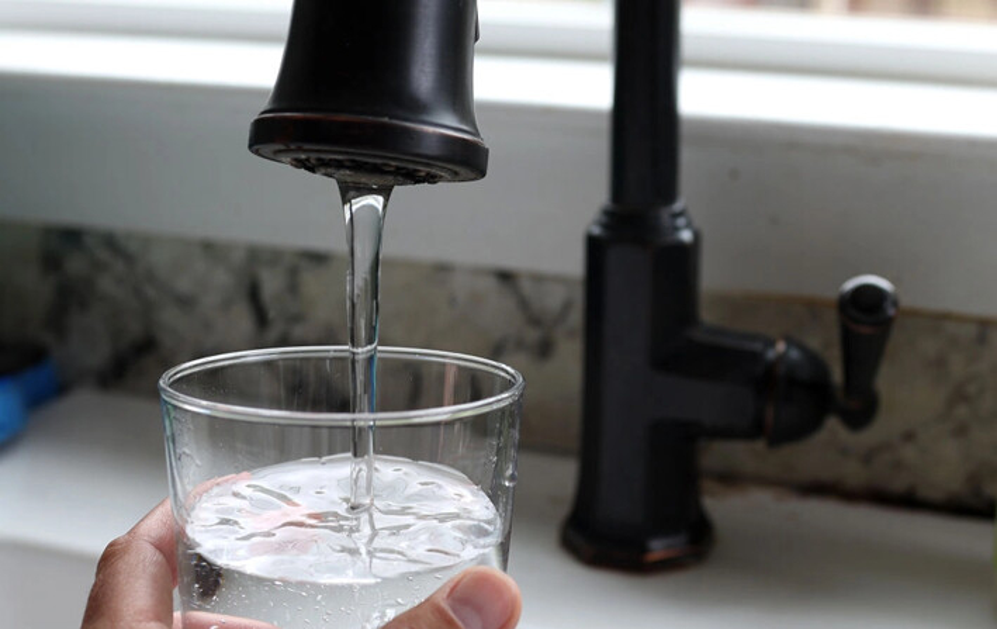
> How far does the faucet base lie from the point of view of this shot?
It's roughly 67.6 centimetres from the lens.
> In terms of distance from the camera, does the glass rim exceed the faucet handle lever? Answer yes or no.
no
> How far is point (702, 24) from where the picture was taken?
Around 82.5 centimetres.
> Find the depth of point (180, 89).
The depth is 78.2 centimetres.
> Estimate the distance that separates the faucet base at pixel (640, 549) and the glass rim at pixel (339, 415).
22.4 centimetres
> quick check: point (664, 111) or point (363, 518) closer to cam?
Closer: point (363, 518)
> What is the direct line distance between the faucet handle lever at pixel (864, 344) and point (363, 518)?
They're about 22.5 centimetres apart.
